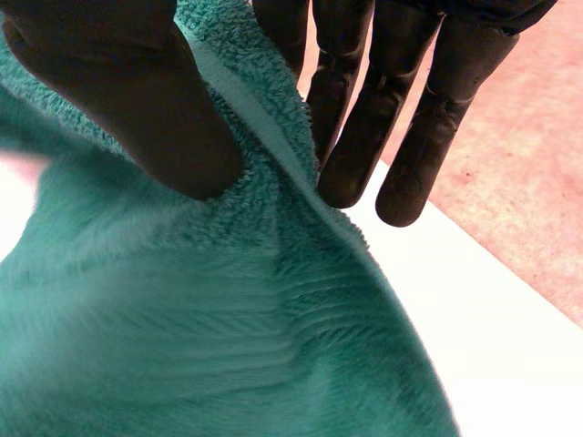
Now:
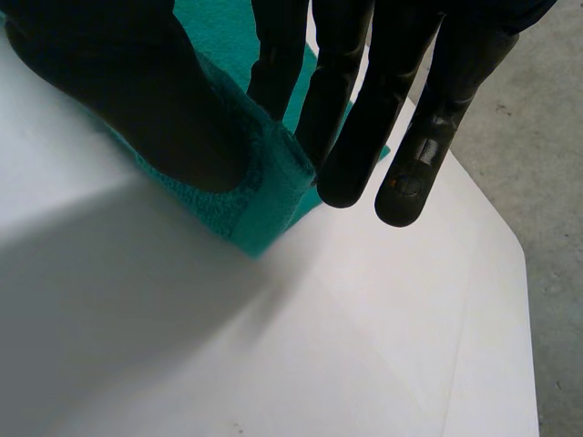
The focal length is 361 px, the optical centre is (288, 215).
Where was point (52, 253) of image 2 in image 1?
out of view
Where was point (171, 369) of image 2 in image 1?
out of view
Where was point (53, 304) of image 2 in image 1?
out of view
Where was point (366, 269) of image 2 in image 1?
out of view
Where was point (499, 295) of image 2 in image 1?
out of view
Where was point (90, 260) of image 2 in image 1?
out of view
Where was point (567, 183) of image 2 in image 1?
out of view
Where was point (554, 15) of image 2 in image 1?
out of view
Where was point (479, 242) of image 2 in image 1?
out of view
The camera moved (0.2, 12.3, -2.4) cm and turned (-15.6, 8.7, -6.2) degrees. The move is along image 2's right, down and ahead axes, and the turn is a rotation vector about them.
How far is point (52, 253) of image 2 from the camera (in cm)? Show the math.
Match in image 1: out of view, so can't triangulate
Estimated depth ≈ 14.0 cm
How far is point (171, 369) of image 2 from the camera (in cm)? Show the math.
Match in image 1: out of view, so can't triangulate
Estimated depth ≈ 14.9 cm
